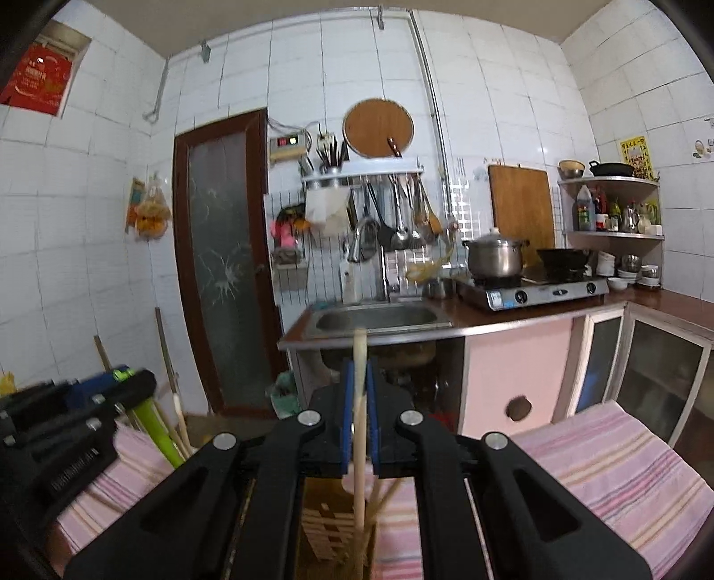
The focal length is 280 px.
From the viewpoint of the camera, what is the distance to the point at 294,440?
2.47 inches

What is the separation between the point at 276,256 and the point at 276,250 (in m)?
0.031

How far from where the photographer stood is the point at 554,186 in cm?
130.7

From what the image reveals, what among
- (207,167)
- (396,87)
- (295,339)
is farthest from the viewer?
(207,167)

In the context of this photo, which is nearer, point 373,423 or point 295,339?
point 373,423

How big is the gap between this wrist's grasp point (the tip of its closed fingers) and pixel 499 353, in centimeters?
95.1

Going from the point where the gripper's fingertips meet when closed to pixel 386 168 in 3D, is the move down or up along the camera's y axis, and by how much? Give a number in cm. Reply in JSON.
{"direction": "up", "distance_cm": 65.1}

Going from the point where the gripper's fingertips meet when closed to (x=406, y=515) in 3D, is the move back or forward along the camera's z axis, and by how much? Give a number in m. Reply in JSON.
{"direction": "forward", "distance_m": 0.097}

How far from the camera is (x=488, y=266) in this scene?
39.91 inches

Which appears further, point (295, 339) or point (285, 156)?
point (285, 156)

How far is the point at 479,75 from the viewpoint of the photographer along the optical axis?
119.3 cm

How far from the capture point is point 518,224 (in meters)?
1.330

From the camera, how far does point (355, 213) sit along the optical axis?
1.290 meters

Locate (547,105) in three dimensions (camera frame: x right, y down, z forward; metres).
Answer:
(1.295, -1.283, 1.208)

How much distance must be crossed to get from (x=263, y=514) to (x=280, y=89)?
1.763 m

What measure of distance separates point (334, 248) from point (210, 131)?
1084 mm

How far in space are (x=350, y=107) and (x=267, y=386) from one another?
169.1 cm

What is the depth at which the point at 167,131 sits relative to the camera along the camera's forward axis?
4.116 ft

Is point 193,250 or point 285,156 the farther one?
point 193,250

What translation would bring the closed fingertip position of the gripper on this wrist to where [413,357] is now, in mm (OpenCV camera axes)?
(198, 198, 832)

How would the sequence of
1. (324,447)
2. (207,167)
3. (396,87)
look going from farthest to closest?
1. (207,167)
2. (396,87)
3. (324,447)

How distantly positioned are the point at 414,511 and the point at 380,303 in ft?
3.585

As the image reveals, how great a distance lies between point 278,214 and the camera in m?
1.303

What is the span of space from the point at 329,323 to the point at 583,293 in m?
1.101

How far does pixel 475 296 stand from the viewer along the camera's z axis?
1.047 metres

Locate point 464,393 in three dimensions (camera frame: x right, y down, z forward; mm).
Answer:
(391, 373, 913)

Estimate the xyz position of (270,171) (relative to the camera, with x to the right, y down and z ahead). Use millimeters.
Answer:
(-468, -651, 1317)
